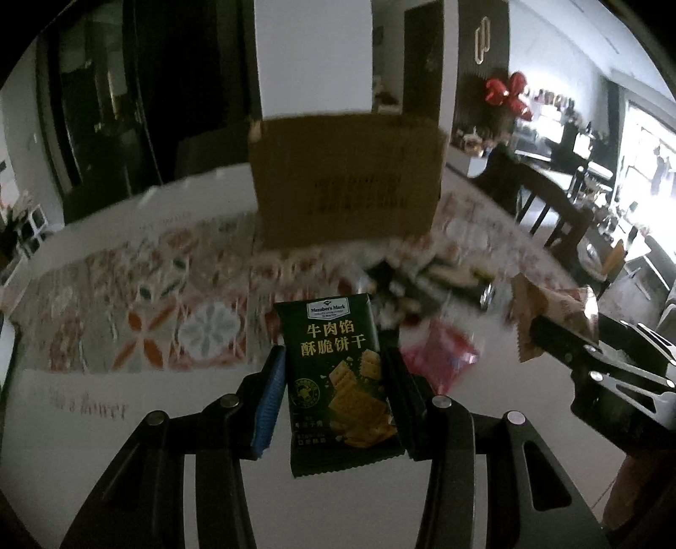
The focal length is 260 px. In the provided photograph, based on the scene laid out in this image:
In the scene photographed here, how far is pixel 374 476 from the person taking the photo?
14.9 centimetres

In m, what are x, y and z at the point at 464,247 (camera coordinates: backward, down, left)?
(-0.331, -0.056, -0.183)

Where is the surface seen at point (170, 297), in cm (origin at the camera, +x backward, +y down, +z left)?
(-27.7, 1.3, 20.5)

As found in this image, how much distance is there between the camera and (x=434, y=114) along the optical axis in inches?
86.16

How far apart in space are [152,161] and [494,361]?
179.7cm

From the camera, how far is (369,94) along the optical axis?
1117 millimetres

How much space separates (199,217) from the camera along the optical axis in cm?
41.9

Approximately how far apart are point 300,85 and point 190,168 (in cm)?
84.2

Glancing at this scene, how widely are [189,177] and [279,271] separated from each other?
530 millimetres

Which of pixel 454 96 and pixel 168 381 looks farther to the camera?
pixel 454 96

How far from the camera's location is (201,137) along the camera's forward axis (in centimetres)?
57.2

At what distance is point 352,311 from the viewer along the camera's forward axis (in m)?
0.120

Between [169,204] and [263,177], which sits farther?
[169,204]

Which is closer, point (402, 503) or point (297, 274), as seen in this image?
point (402, 503)

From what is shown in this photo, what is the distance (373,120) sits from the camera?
344 millimetres

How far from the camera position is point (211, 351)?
0.225 m

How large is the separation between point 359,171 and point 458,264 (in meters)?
0.168

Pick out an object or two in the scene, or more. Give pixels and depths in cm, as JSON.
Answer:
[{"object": "white table", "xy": [151, 389], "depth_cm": 19.2}, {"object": "dark green cracker packet", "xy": [338, 376], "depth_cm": 10.6}, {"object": "red packet", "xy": [440, 363], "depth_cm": 19.0}, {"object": "patterned runner", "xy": [140, 304], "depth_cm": 27.0}]
